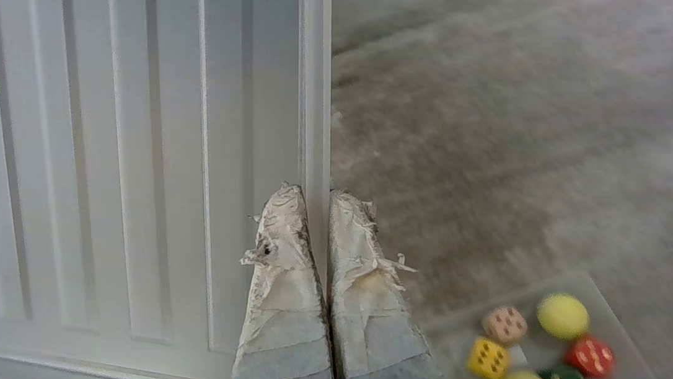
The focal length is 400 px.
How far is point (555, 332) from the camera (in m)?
0.621
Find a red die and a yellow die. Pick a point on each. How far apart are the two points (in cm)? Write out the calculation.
Red die: at (589, 355), depth ≈ 59.3 cm
Yellow die: at (490, 357), depth ≈ 61.2 cm
Offset in the image plane ≈ 14.0 cm
Depth offset = 61.2 - 59.3 = 1.9 cm
Distance = √(offset in the image plane² + depth offset²) = √(14.0² + 1.9²) = 14.1 cm
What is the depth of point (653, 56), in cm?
79.4
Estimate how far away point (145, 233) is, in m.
0.205
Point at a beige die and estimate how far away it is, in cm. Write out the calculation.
Position in the image: (504, 321)
Edges: (493, 338), (519, 312)
Apparent span = √((519 - 493)² + (338 - 312)²) = 37 px
Real span ≈ 5.9 cm
Distance = focal length · real span / apparent span = 400 · 5.9 / 37 = 63.8 cm
